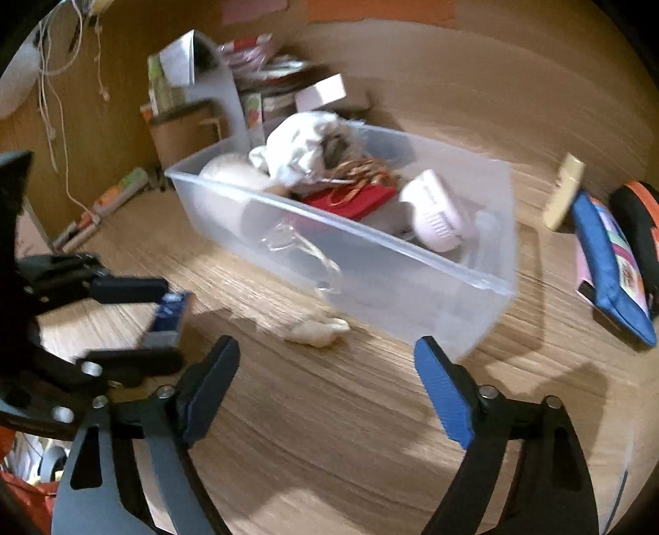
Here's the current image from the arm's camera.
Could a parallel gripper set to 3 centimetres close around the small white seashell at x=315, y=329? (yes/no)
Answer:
yes
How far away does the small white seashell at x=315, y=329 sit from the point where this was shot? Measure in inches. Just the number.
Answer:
5.5
